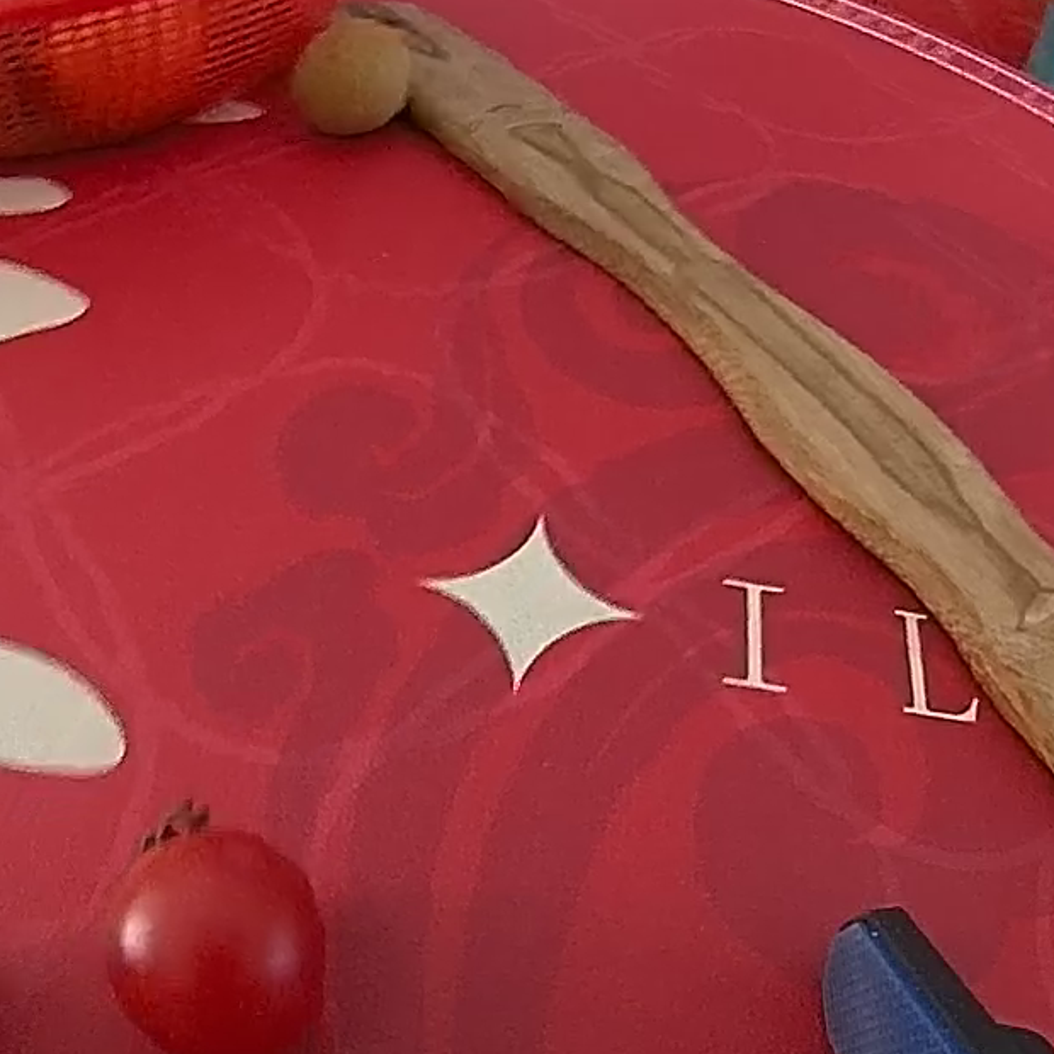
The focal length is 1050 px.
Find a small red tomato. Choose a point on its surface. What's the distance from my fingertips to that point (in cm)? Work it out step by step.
Where the fingertips would meet: at (391, 903), depth: about 12.9 cm
Small red tomato: at (216, 944), depth: about 9.4 cm
Forward = object depth - fingertip depth = 9.4 - 12.9 = -3.5 cm
Right of the fingertips: about -1.7 cm
Down from the fingertips: about -0.6 cm
Straight-line distance = sqrt(forward^2 + right^2 + down^2) = sqrt((-3.5)^2 + (-1.7)^2 + (-0.6)^2) = 3.9 cm
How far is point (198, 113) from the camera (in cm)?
21.1
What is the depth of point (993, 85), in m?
0.257
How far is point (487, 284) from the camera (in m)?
0.181
